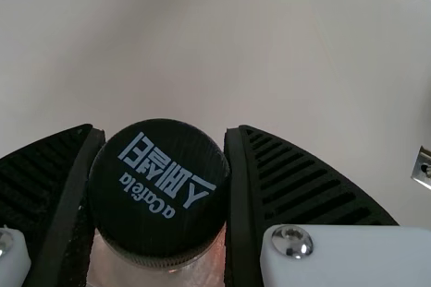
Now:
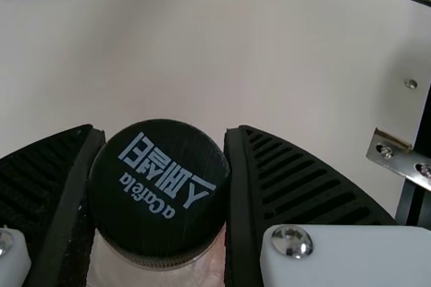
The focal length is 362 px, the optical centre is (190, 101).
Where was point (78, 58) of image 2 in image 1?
[103, 55]
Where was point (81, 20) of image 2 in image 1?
[107, 14]
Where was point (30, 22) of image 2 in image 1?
[53, 14]
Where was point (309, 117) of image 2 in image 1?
[349, 131]
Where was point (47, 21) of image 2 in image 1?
[71, 14]
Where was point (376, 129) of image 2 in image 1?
[422, 148]
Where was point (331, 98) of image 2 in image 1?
[372, 111]
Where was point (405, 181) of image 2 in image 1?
out of view
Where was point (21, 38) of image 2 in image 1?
[43, 30]
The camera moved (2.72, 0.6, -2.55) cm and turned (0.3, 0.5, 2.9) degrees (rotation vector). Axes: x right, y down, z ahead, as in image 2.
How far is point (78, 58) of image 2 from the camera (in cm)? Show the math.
Same point in image 1: (103, 55)
Lens distortion: small
Corrected for the turn = (103, 55) rotated by (-0.3, -0.5, -2.9) degrees = (98, 61)
Parallax in x = 98 - 78 = 20 px
Pixels from centre = 98 - 190 = -92 px
Depth = (focal length * move right - pixels from centre * move ahead) / parallax = (362 * 2.72 - (-92) * (-2.55)) / 20 = (984.64 - 234.6) / 20 = 750.04 / 20 = 37.5 cm
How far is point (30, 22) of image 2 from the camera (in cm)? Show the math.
Same point in image 1: (53, 14)
Lens distortion: small
Corrected for the turn = (53, 14) rotated by (-0.3, -0.5, -2.9) degrees = (45, 23)
Parallax in x = 45 - 30 = 15 px
Pixels from centre = 45 - 190 = -145 px
Depth = (focal length * move right - pixels from centre * move ahead) / parallax = (362 * 2.72 - (-145) * (-2.55)) / 15 = (984.64 - 369.75) / 15 = 614.89 / 15 = 41.0 cm
